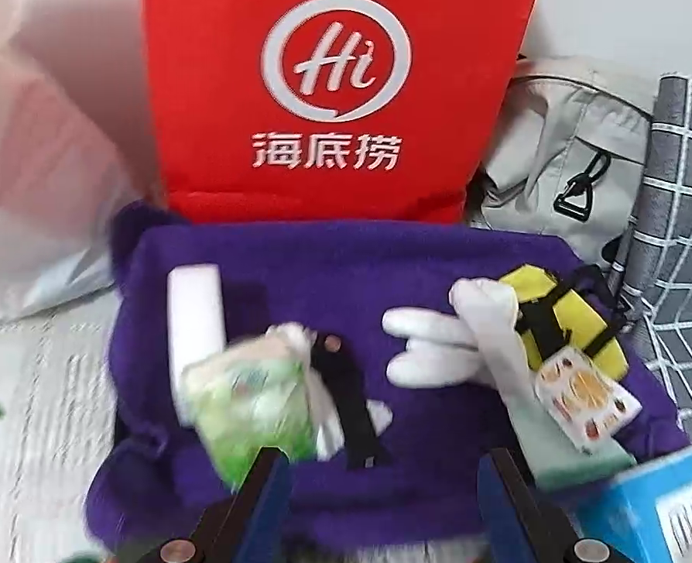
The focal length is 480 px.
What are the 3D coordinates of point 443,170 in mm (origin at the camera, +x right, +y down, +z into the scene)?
(69, -80, 330)

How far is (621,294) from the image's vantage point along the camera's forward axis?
13.12 inches

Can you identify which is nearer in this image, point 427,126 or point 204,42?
point 204,42

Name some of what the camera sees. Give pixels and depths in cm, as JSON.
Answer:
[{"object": "tissue pack", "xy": [251, 404], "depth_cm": 21.3}, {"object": "purple towel", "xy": [408, 264], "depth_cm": 35.9}]

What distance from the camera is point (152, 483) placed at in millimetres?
220

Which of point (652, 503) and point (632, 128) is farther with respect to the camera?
point (632, 128)

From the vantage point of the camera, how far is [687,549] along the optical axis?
0.183m

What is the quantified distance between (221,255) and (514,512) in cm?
27.8

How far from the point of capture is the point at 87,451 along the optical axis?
0.798ft

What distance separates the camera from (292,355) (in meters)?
0.218

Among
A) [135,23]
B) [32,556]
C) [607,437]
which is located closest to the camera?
[32,556]

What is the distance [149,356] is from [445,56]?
0.829 ft

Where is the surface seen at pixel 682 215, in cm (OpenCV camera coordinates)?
(24.7, -5.7, 28.8)

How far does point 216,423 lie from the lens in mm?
211

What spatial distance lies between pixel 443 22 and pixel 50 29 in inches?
11.64

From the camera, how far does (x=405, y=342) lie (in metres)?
0.319

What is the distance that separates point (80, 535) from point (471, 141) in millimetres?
350

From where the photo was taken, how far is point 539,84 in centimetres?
31.5
